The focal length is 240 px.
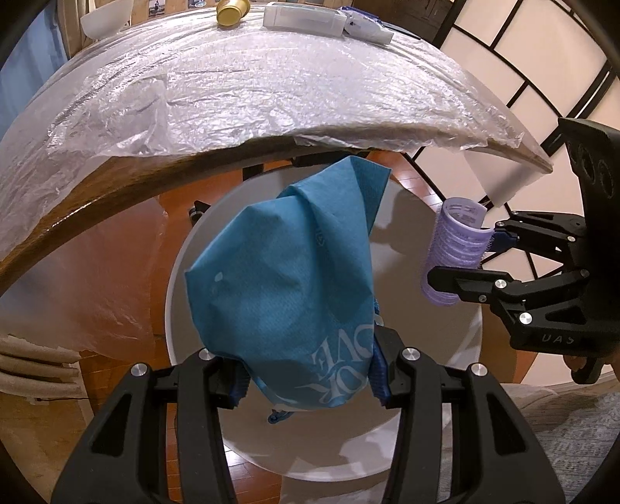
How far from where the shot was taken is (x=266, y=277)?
0.065 m

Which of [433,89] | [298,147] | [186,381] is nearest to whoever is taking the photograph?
[186,381]

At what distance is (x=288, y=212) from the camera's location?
0.066 metres

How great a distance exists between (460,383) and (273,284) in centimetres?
7.4

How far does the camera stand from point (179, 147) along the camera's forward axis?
0.228 ft

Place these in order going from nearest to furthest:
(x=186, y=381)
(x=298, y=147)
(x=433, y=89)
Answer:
(x=186, y=381) → (x=298, y=147) → (x=433, y=89)

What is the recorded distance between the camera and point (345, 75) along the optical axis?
0.111 meters

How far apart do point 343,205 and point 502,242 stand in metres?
0.134

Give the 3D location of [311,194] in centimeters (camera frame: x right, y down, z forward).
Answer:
(0.1, -1.7, 6.9)

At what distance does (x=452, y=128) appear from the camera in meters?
0.106

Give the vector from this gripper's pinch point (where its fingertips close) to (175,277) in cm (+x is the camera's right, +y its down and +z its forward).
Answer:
(-8.9, -1.9, 1.3)

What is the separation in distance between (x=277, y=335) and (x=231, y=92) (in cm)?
10.3

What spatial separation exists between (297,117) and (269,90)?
0.080 feet

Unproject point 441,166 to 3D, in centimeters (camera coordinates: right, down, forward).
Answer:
(73.3, -47.4, 108.9)

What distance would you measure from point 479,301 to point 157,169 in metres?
0.162

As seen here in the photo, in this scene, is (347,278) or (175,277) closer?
(347,278)

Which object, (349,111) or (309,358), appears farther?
(349,111)

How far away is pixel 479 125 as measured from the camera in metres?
0.123

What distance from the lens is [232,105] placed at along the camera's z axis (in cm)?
8.4

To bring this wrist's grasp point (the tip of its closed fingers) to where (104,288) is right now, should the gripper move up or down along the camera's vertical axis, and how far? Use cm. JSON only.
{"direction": "down", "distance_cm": 3.7}

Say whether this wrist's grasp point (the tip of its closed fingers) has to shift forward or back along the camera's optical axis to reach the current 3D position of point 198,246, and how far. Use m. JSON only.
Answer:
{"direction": "forward", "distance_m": 0.029}

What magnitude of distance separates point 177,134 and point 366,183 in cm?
7.2

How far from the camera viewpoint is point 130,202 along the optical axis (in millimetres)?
70

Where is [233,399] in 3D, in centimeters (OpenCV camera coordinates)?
(-2.4, 4.6, 6.3)

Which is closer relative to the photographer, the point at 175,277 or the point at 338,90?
the point at 338,90

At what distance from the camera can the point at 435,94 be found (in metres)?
0.125

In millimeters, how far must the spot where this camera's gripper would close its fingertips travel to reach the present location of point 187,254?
94
